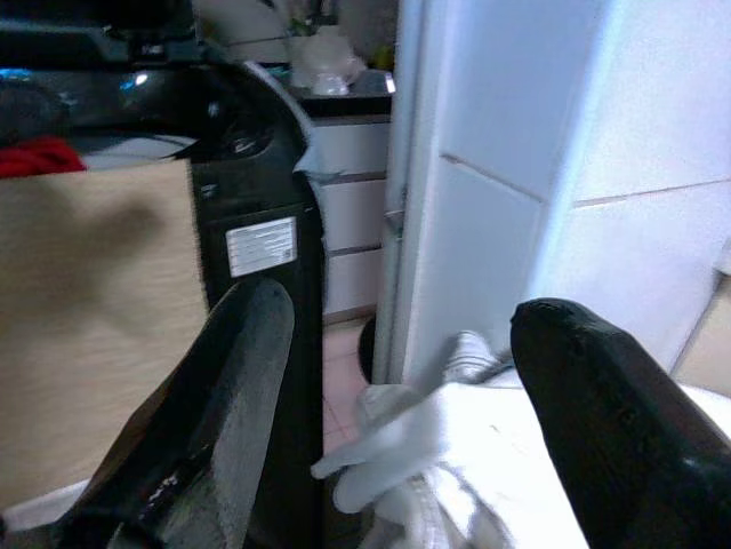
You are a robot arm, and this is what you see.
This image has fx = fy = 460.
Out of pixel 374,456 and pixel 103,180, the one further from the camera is pixel 103,180.
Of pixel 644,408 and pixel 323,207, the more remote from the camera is pixel 323,207.
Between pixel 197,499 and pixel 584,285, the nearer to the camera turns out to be pixel 197,499.
